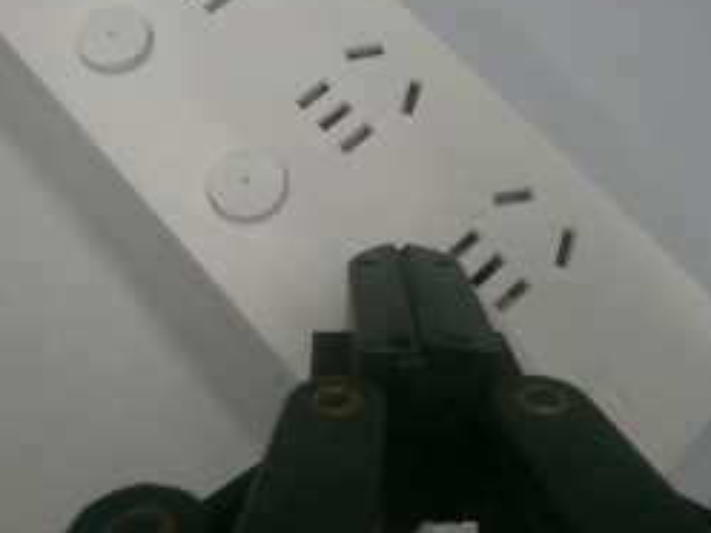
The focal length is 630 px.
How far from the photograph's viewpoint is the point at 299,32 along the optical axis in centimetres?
12.6

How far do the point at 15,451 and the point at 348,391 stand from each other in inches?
3.74

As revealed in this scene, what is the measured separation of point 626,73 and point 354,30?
0.270 ft

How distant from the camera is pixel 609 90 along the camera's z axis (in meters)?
0.165

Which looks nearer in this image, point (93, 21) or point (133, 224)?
point (93, 21)

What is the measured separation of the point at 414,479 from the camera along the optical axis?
77 mm

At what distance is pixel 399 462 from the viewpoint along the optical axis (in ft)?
0.250

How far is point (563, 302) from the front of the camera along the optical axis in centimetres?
11.4

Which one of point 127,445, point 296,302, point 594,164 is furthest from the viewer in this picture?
point 594,164

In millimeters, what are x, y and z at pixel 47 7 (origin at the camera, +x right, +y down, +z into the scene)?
(-63, -53, 124)

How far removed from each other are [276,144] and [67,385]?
7.1 cm

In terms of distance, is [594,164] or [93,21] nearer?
[93,21]

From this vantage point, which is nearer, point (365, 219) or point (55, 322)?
point (365, 219)

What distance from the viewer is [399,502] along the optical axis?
0.255ft

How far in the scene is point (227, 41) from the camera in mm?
125

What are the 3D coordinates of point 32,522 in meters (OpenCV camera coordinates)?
(-0.067, 0.053, 0.126)

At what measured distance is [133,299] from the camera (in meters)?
0.140

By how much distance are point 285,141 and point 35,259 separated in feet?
0.223

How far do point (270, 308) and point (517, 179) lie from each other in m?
0.053

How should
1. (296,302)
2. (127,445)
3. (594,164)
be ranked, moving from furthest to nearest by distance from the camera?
(594,164) → (127,445) → (296,302)

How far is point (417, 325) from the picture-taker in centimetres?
7.8

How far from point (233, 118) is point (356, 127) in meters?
0.024

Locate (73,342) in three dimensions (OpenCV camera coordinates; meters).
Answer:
(-0.063, 0.017, 0.137)
